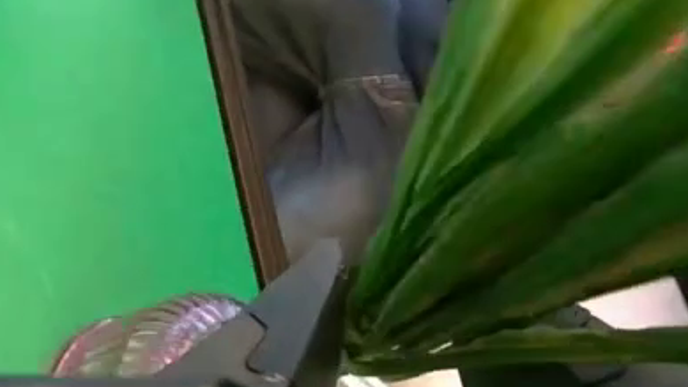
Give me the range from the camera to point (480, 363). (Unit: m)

0.078

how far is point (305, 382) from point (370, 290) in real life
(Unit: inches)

0.8

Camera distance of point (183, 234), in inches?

12.6

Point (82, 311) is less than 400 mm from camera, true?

yes

